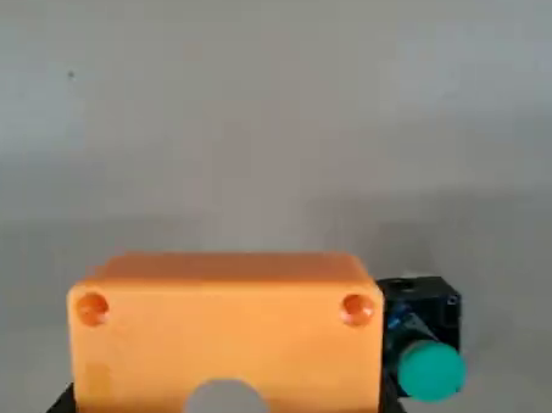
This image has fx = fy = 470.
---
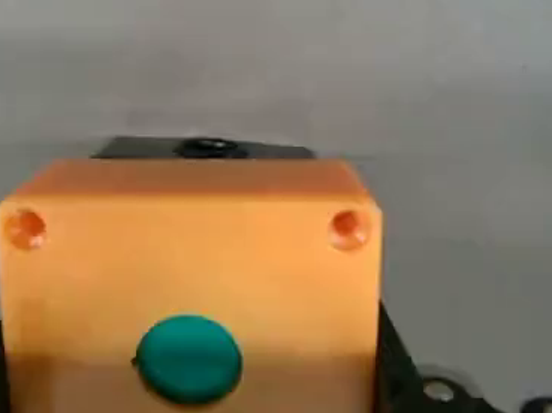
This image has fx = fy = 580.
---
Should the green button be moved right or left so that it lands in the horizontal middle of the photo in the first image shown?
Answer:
Left.
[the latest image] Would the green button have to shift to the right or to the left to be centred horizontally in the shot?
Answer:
Right.
